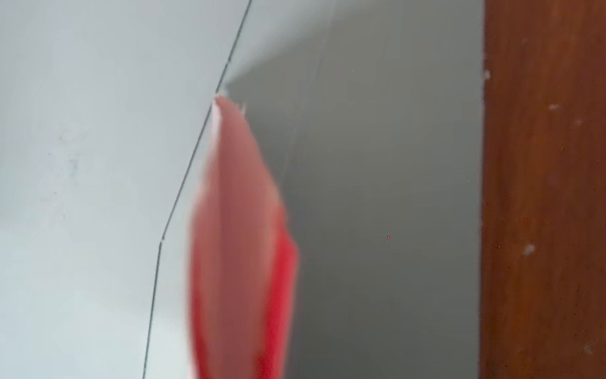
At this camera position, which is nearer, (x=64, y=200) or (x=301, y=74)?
(x=301, y=74)

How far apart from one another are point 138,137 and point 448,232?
83 millimetres

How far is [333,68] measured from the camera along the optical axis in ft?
0.348

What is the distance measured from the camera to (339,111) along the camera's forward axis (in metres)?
0.108

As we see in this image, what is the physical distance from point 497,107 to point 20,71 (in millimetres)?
131

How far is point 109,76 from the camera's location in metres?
0.118

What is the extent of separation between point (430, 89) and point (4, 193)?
0.437ft

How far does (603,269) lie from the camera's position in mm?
107

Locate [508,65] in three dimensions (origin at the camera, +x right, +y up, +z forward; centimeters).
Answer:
(4.1, 2.5, 10.2)

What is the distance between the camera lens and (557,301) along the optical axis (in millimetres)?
110

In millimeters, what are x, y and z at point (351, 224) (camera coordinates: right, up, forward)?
(10, -8, 113)

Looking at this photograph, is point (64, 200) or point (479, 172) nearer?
point (479, 172)

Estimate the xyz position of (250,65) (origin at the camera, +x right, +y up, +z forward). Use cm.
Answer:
(-1.4, 2.9, 11.0)

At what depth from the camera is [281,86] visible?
0.109 meters

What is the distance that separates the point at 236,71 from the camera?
11.1cm

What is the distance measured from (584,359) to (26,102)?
0.520 ft

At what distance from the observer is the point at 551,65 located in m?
0.101

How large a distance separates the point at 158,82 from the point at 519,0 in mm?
85

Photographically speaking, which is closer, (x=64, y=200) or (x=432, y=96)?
(x=432, y=96)

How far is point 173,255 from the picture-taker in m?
0.124

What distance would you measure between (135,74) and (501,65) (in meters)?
0.088
